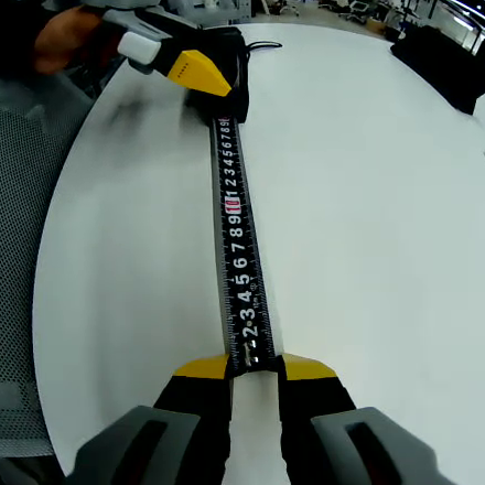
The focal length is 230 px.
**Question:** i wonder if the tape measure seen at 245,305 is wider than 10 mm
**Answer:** Yes.

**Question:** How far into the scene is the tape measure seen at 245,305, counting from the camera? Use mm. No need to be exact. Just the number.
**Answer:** 122

